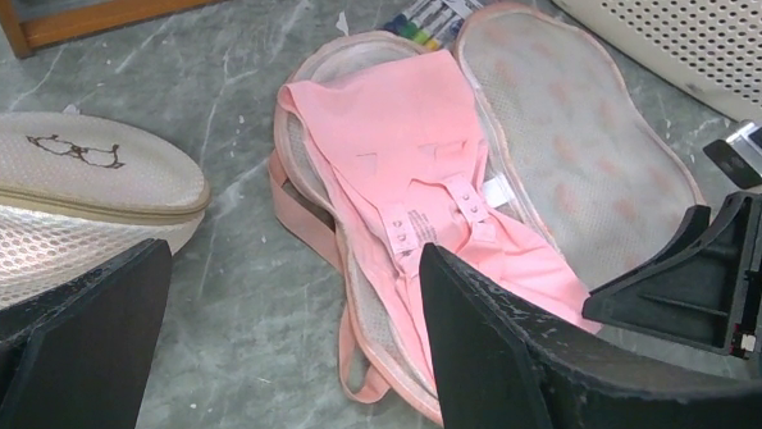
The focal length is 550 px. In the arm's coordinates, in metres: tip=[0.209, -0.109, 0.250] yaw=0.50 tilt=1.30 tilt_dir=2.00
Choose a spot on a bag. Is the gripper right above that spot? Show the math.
Bag: pixel (18, 196)
Going straight down, the gripper lands at: (218, 352)
Error right in the image ~ -0.104 m
Error up in the image ~ 0.049 m
Image right, in the arm's axes = (cos(yaw), sin(yaw)) = (cos(0.50), sin(0.50)) = (0.878, 0.479)
Image up, in the arm's axes = (-sin(yaw), cos(yaw)) = (-0.479, 0.878)
Move = error right * image right + error up * image up = -0.104 * (0.878, 0.479) + 0.049 * (-0.479, 0.878) = (-0.115, -0.007) m
Goal = tip + move = (0.209, -0.109) + (-0.115, -0.007) = (0.094, -0.116) m
Distance to move = sqrt((-0.115)**2 + (-0.007)**2) = 0.115 m
Lined up (within 0.02 m)? 0.115 >= 0.02, so no
